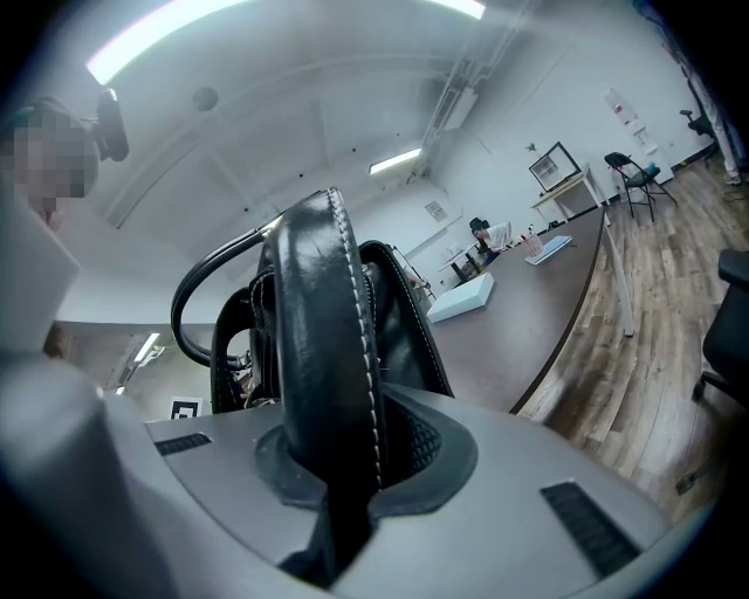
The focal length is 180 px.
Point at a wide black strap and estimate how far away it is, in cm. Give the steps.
Position in the image: (334, 337)
Edges: (279, 352), (373, 339)
Size in the image = sqrt((373 - 279)^2 + (352 - 339)^2) = 95 px
Actual size ≈ 5.1 cm
Distance from the camera = focal length * actual size / size in the image = 180 * 5.1 / 95 = 9.7 cm
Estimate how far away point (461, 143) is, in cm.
302.3
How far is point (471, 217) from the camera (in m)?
4.204
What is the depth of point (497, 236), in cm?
242.5
